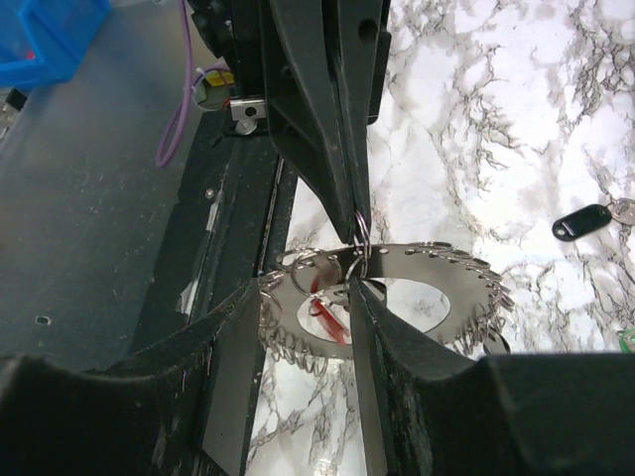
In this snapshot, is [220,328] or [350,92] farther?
[350,92]

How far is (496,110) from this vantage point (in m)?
0.409

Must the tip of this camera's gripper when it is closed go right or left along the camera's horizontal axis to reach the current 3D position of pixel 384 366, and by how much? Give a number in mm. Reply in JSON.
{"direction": "right", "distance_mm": 19}

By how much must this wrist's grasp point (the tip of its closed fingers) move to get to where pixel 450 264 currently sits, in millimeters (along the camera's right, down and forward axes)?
(63, -9, 19)

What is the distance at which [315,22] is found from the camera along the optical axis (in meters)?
0.145

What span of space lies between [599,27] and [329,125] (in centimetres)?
44.4

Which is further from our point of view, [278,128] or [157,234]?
[157,234]

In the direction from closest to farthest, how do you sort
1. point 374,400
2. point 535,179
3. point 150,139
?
point 374,400 → point 535,179 → point 150,139

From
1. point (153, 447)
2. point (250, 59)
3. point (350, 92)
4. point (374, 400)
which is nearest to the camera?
point (153, 447)

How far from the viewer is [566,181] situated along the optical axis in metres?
0.356

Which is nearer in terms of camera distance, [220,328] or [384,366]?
[384,366]

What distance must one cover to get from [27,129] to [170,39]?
0.918 ft

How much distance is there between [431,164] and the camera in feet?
1.321

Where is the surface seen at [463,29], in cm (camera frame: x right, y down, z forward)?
(17.6, -25.9, 47.3)

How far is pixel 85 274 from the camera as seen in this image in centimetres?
46.5

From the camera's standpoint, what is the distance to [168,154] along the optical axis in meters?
0.498

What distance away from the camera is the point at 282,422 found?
13.11 inches

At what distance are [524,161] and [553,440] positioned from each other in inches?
15.80

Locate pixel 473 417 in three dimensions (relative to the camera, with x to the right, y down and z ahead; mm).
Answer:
(16, 19, 41)

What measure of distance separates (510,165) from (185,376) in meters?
0.386

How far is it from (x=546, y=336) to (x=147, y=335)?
0.373 meters

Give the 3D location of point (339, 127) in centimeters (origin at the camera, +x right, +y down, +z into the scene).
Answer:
(0.8, -4.4, 15.4)

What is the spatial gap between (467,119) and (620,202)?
0.533 feet

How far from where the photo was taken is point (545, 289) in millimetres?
322

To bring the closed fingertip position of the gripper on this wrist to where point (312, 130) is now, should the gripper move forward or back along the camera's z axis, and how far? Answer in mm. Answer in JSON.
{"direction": "forward", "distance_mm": 22}

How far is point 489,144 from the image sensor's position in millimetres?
394

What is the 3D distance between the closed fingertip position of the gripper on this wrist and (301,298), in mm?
18
